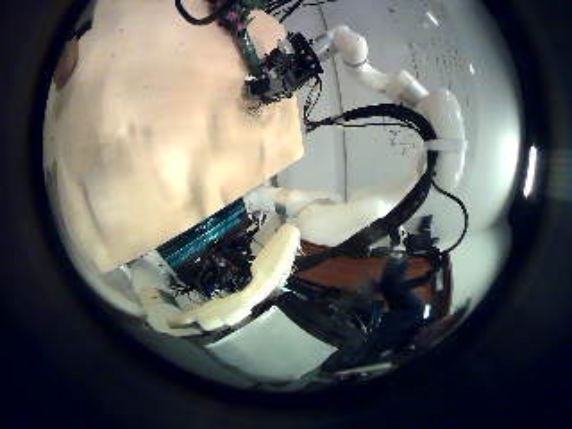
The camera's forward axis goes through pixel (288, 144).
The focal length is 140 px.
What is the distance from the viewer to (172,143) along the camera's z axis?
23.6 centimetres

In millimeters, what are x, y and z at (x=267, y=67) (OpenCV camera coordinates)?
(-64, -240, 379)

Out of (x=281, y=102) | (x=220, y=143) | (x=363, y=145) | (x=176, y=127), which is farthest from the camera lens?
(x=363, y=145)

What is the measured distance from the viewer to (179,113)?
0.250 meters

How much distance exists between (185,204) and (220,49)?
43.8 centimetres

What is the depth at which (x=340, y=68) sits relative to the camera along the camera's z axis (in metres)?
0.974

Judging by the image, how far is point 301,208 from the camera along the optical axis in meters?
0.354

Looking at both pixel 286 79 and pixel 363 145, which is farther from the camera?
pixel 363 145

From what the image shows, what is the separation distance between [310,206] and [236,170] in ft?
0.769

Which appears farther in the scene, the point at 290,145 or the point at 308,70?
the point at 290,145

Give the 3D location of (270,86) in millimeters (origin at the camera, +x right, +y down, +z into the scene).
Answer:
(-45, -153, 336)

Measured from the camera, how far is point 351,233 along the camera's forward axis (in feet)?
0.719

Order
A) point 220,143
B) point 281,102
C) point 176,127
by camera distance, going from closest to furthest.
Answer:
point 176,127 < point 220,143 < point 281,102

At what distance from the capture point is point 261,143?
49.1 centimetres

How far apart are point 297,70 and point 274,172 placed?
393mm

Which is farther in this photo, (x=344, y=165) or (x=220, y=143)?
(x=344, y=165)

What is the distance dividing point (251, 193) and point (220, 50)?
0.485 meters

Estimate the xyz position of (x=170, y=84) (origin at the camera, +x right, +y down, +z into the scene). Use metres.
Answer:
(-0.263, -0.135, 0.224)

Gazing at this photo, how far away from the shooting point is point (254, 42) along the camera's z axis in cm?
45.0

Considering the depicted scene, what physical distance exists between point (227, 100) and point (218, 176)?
21.5 cm

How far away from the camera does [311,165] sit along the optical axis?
1.308 metres

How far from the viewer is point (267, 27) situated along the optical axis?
0.512 meters

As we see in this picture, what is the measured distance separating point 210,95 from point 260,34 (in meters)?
0.389
